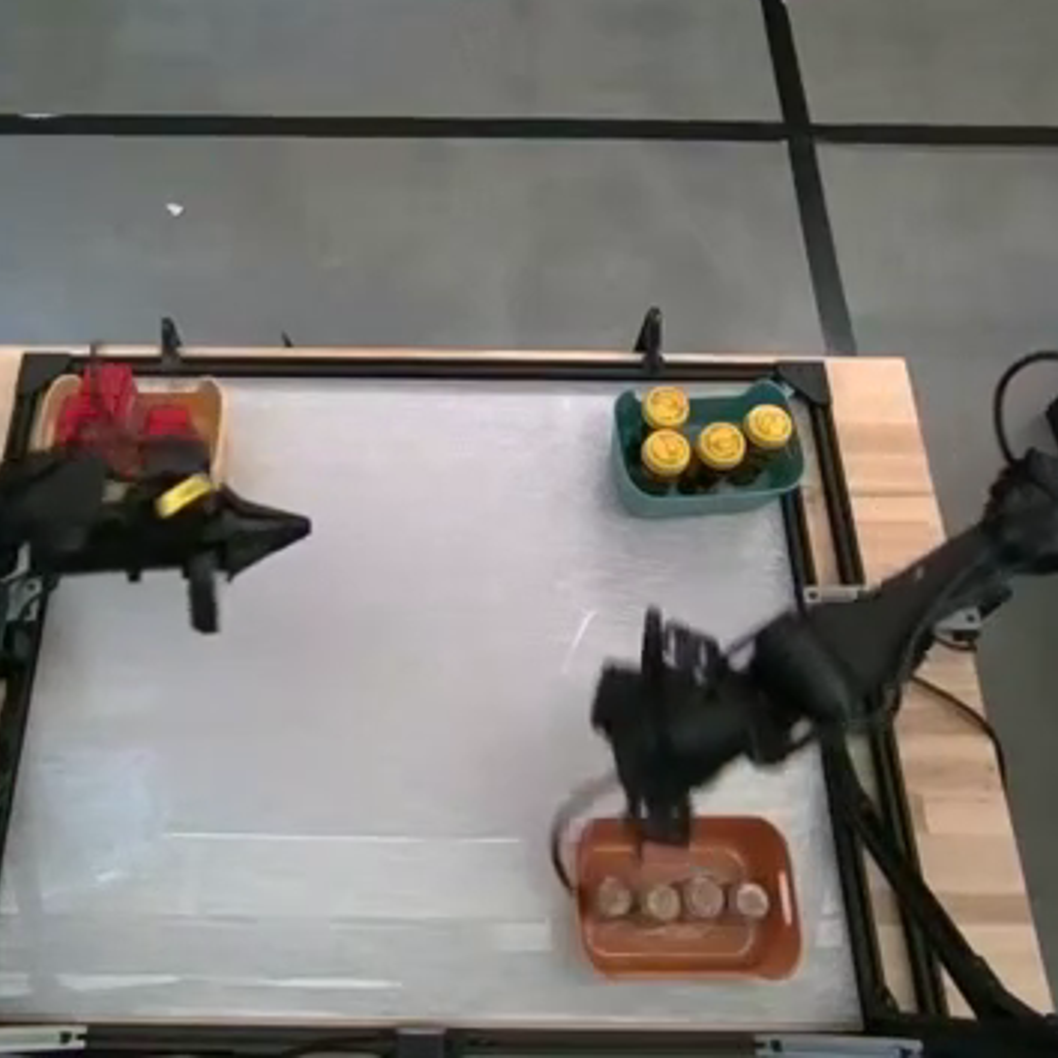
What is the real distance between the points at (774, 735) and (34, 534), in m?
0.526
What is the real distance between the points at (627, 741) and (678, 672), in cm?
16.4
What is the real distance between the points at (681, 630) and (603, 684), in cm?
10.3
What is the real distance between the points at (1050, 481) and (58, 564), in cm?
72.5
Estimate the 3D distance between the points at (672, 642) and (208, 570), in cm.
38.6
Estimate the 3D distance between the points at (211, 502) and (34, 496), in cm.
16.2
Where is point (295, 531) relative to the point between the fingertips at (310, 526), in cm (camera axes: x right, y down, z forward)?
-1.1, 0.5, -1.0
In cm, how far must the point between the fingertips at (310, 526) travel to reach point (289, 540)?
2.1
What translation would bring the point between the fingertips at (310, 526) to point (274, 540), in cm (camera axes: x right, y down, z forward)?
-2.7, 1.2, -1.4
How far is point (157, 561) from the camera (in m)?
0.733
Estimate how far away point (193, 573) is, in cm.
68.1
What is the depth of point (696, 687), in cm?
72.6
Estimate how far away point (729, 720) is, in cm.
63.7
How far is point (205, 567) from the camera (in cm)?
68.0
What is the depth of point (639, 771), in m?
0.658
